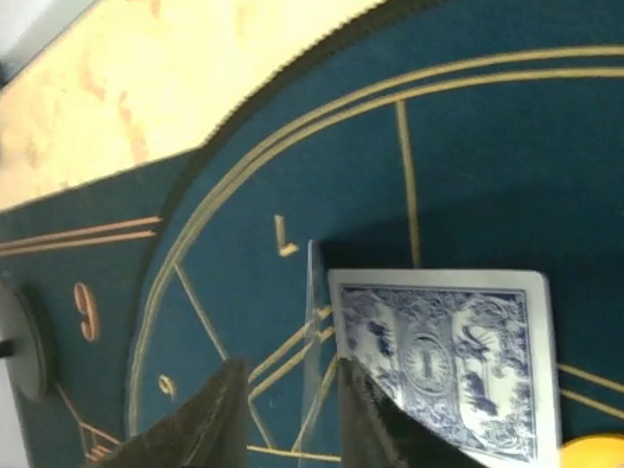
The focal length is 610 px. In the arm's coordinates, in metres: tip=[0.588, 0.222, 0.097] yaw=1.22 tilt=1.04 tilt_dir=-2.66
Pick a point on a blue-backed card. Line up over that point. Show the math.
Blue-backed card: at (443, 328)
Where the gripper would land: (455, 352)
Gap right in the image ≈ -0.005 m
Gap up in the image ≈ 0.007 m
Image right, in the arm's axes = (cos(yaw), sin(yaw)) = (cos(1.22), sin(1.22)) = (0.344, 0.939)
Image up, in the arm's axes = (-sin(yaw), cos(yaw)) = (-0.939, 0.344)
Move = gap right · image right + gap up · image up = -0.005 · (0.344, 0.939) + 0.007 · (-0.939, 0.344) = (-0.008, -0.002) m
Target = tip + move = (0.588, 0.222) + (-0.008, -0.002) = (0.580, 0.220) m
Distance to move = √((-0.008)² + (-0.002)²) = 0.008 m
Lined up before the move (within 0.02 m)? 0.008 < 0.02, so yes
